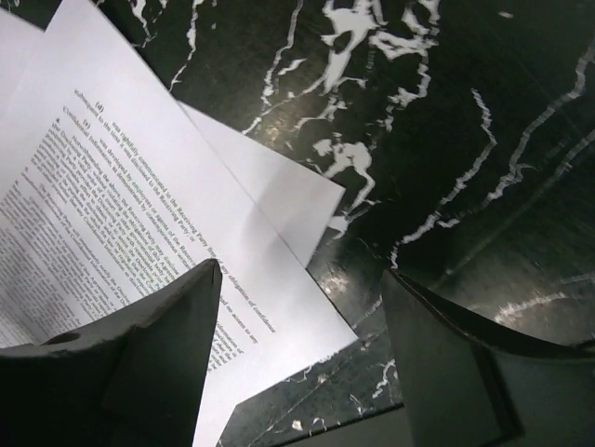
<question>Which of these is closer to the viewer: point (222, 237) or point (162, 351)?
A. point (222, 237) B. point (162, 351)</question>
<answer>B. point (162, 351)</answer>
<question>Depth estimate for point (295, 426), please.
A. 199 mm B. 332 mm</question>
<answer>A. 199 mm</answer>
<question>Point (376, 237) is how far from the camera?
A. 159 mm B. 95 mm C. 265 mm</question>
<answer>A. 159 mm</answer>
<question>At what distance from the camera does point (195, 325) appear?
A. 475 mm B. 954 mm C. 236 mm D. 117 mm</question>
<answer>D. 117 mm</answer>
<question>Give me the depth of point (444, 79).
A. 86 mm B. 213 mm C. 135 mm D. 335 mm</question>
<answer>C. 135 mm</answer>
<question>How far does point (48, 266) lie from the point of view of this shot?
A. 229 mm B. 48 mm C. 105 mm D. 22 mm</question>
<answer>A. 229 mm</answer>
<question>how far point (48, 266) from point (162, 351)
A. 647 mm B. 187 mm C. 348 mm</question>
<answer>B. 187 mm</answer>
